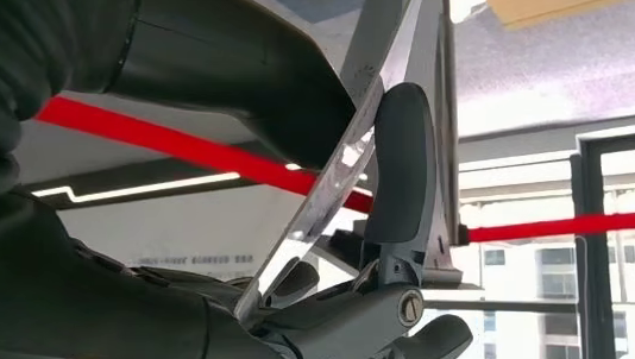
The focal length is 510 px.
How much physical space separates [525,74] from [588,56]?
30.1 centimetres

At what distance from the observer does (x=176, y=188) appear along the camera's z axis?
4.08 m

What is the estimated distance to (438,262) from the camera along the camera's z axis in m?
1.23

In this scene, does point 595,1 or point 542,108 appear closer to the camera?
point 595,1

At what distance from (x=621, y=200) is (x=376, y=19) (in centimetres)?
265.9

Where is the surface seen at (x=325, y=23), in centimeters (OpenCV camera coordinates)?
(3.6, -61.5, 203.4)

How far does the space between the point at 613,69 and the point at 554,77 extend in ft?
0.85

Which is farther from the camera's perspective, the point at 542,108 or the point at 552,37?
the point at 542,108

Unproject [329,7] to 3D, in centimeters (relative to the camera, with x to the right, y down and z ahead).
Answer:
(5.2, -63.8, 191.8)

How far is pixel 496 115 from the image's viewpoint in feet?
9.59

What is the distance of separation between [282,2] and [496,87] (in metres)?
1.21

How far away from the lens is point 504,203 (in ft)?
12.24

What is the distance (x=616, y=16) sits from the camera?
1815 millimetres

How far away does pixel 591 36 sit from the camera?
197.7cm

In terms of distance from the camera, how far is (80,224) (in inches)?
187.86

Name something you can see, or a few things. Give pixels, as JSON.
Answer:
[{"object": "thin pale card", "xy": [344, 153]}]

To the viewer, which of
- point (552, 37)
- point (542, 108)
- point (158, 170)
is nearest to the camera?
point (552, 37)

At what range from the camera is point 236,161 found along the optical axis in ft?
3.10
